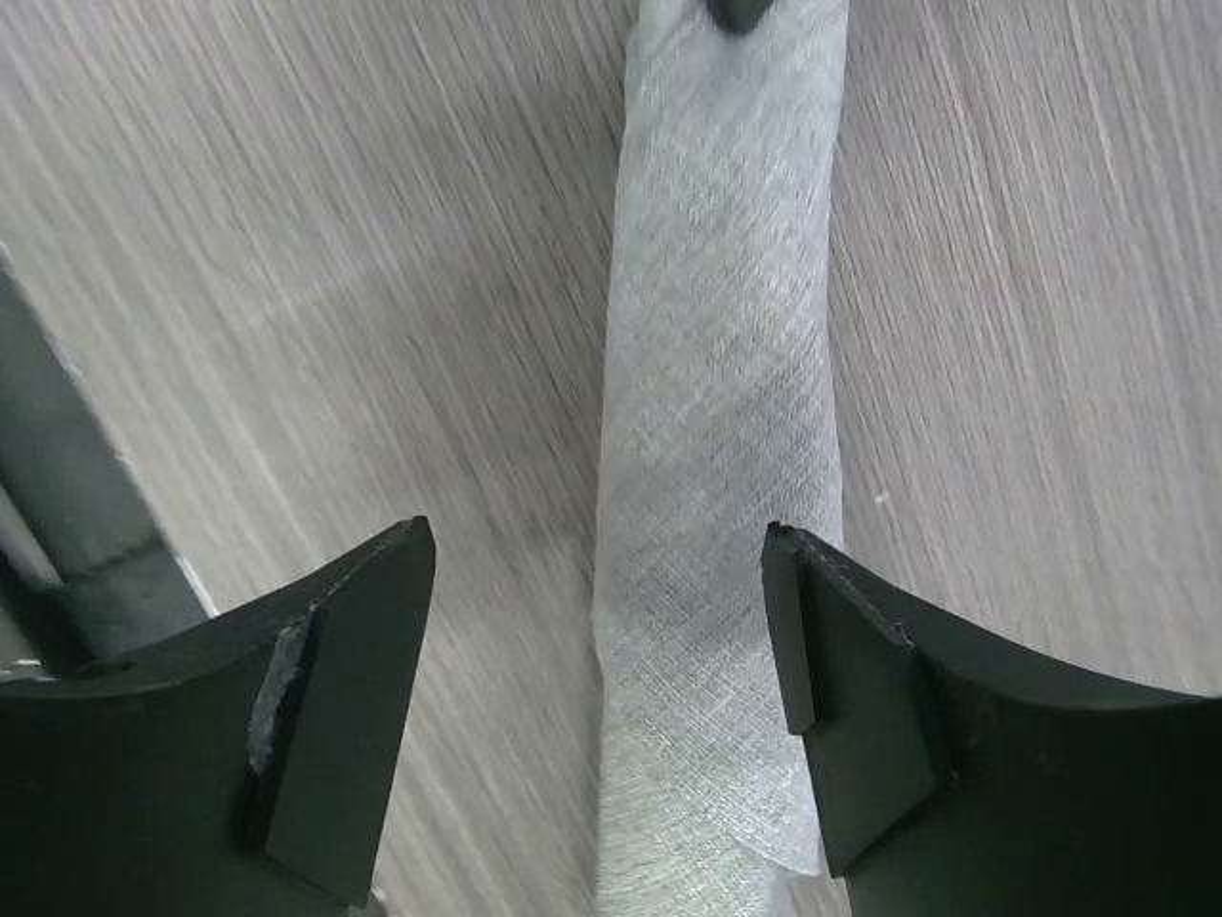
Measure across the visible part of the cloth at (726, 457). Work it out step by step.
Actual size ≈ 5.6 cm
Endpoints: (602, 452), (839, 462)
Apparent size = sqrt((839 - 602)^2 + (462 - 452)^2) = 237 px
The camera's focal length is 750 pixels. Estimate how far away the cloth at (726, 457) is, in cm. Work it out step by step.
Depth = focal length * actual size / apparent size = 750 * 5.6 / 237 = 17.7 cm
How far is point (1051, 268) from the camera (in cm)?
19.9
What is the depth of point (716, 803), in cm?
18.1
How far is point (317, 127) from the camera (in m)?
0.167
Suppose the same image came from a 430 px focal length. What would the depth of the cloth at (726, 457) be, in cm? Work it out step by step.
Depth = focal length * actual size / apparent size = 430 * 5.6 / 237 = 10.2 cm
